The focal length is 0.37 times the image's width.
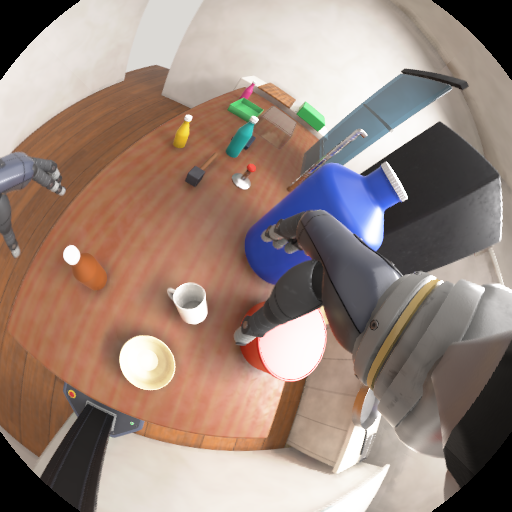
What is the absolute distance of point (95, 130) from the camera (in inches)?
43.36

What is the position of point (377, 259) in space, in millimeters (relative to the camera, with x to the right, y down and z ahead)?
(57, 2, 75)

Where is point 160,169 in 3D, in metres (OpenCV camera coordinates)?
(-0.347, -0.315, 0.569)

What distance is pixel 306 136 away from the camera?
137.9cm

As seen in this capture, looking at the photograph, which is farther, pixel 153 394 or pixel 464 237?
pixel 464 237

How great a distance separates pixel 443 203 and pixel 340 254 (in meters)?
0.971

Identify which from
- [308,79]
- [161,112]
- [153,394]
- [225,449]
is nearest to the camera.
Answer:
[153,394]

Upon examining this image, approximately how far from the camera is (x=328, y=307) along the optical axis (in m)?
0.082

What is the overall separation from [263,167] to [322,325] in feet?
2.504

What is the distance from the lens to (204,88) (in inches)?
63.63

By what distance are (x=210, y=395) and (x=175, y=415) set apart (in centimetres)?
12.3

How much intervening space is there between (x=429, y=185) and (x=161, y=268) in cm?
124.3

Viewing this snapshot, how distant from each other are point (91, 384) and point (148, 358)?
196mm

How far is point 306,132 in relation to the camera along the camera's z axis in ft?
4.688

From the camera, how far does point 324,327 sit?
553mm

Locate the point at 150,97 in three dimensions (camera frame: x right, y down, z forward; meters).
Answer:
(-1.432, -2.152, 1.594)

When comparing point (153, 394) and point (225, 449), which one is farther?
point (225, 449)

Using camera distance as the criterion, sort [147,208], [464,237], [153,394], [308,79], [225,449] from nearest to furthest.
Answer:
[153,394] < [147,208] < [464,237] < [225,449] < [308,79]

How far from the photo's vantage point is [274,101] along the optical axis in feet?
4.328

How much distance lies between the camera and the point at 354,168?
206.8 centimetres

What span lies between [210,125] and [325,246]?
100.1 cm

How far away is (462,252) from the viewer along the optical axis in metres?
0.642

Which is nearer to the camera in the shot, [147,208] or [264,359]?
[264,359]
